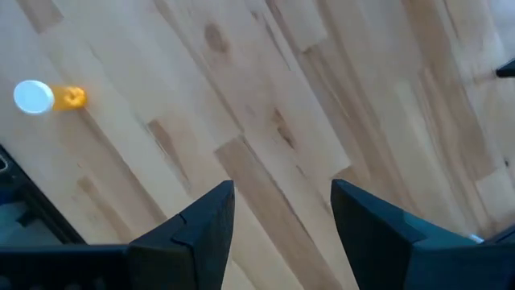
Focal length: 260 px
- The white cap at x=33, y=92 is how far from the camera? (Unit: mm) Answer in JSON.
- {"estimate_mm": 209}
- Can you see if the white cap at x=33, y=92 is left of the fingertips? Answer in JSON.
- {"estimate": true}
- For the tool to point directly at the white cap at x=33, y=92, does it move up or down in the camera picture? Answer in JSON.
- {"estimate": "up"}
